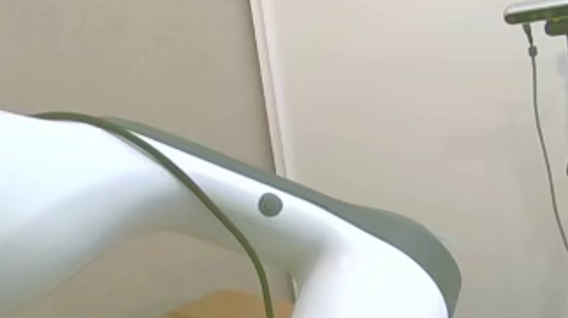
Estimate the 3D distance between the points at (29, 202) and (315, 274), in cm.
17.2
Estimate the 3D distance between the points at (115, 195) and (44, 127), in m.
0.048
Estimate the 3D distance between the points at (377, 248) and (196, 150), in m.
0.120
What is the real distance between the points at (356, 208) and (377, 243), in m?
0.027
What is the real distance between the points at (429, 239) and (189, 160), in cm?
15.2
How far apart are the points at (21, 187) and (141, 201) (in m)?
0.065
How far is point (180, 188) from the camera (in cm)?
37.8
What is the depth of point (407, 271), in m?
0.404
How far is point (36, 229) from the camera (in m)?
0.312
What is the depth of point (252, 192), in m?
0.398
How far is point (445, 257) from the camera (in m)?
0.426
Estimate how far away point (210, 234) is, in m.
0.418
